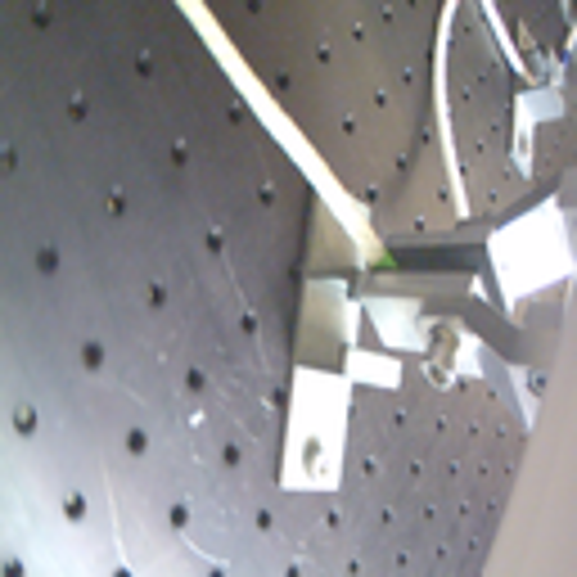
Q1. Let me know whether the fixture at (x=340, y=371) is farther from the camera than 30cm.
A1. No.

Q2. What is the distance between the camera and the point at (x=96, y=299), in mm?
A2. 132mm.

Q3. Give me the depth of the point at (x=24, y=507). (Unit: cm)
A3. 11.8cm.

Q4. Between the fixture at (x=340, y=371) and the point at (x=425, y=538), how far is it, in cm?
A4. 11.7cm.

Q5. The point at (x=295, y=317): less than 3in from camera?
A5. No.

